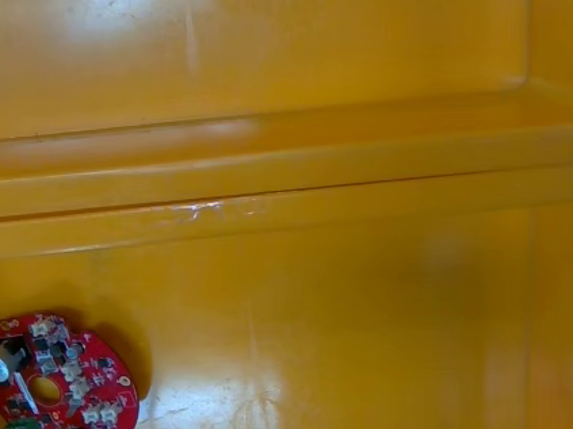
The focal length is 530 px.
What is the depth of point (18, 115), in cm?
25.1
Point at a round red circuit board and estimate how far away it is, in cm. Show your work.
Position in the image: (91, 385)
Opposite edges: (26, 315), (78, 426)
Size in pixels = √((78 − 26)² + (426 − 315)²) = 123 px
True size ≈ 6.8 cm
Depth = focal length × true size / size in pixels = 530 × 6.8 / 123 = 29.3 cm
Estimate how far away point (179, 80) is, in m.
0.247
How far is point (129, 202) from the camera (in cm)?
19.8
